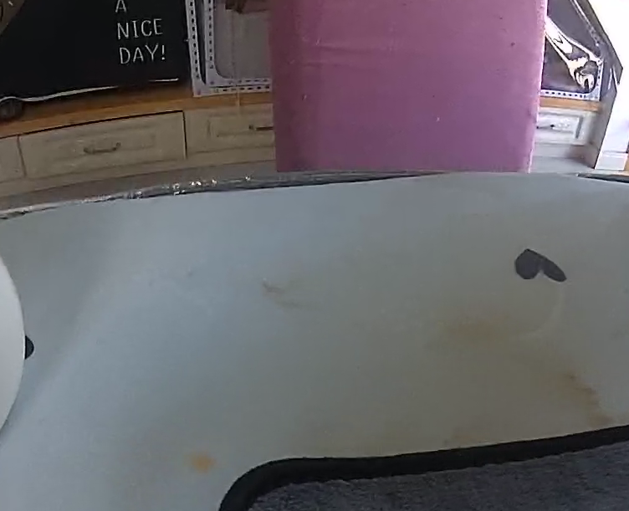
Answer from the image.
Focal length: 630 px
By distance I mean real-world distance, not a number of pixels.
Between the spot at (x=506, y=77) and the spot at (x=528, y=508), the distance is 163.3 centimetres.
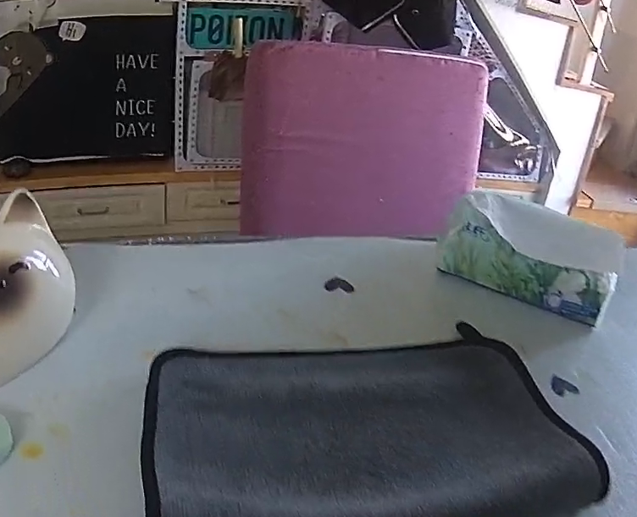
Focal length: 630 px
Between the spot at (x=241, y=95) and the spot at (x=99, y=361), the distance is 156.3 centimetres.
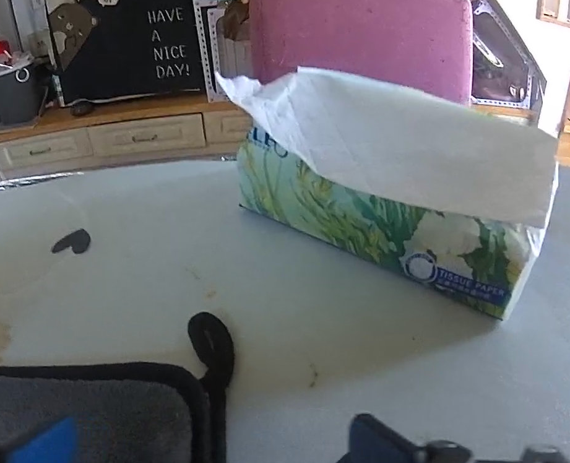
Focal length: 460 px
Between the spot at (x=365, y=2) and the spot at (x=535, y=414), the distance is 140.4 centimetres.
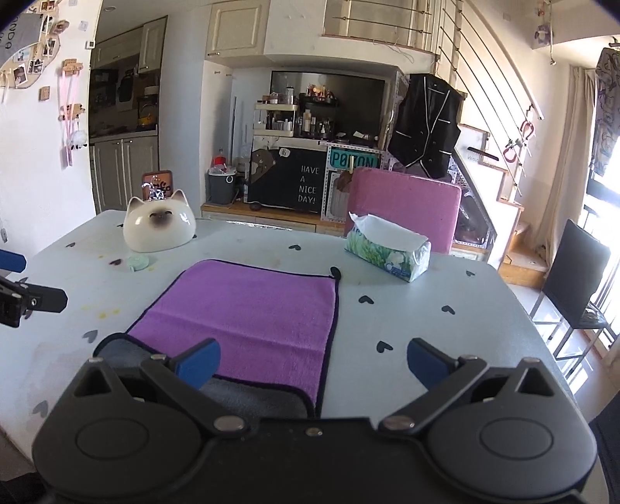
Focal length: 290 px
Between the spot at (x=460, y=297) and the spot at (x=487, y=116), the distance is 182.0 centimetres.
